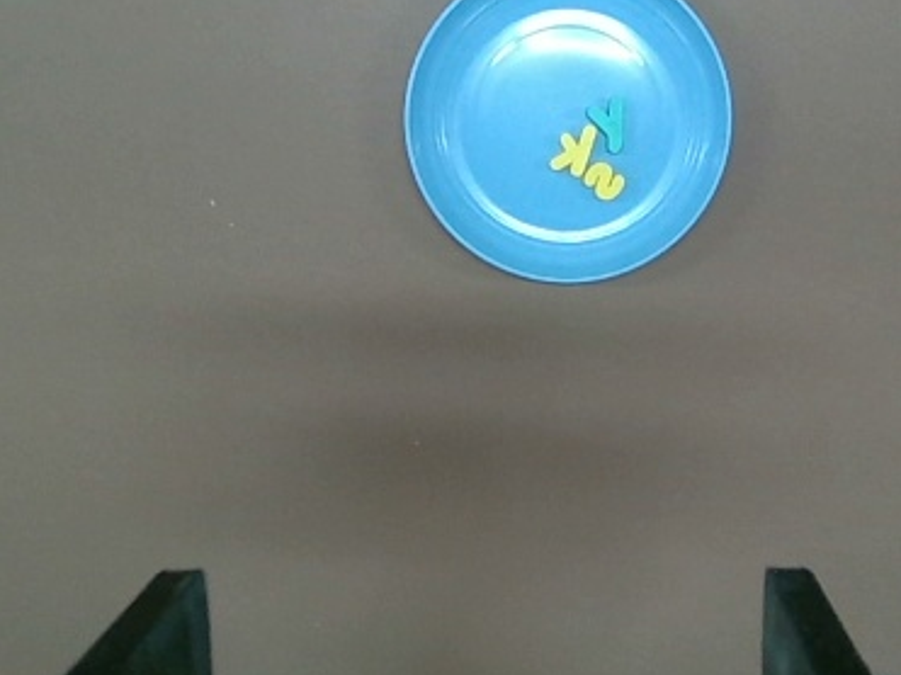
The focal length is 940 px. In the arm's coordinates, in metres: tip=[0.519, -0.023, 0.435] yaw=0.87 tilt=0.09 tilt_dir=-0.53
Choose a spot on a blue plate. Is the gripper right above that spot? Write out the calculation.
Blue plate: pixel (567, 91)
Spot straight below the gripper: (522, 213)
Error right in the picture ≈ 0.029 m
Error up in the picture ≈ 0.076 m
Picture right, in the arm's axes = (cos(yaw), sin(yaw)) = (cos(0.87), sin(0.87)) = (0.645, 0.764)
Picture up, in the arm's axes = (-sin(yaw), cos(yaw)) = (-0.764, 0.645)
Move = error right · picture right + error up · picture up = 0.029 · (0.645, 0.764) + 0.076 · (-0.764, 0.645) = (-0.039, 0.071) m
Goal = tip + move = (0.519, -0.023) + (-0.039, 0.071) = (0.480, 0.048) m
Distance to move = √((-0.039)² + 0.071²) = 0.081 m
Lined up (within 0.02 m)? 0.081 ≥ 0.02, so no
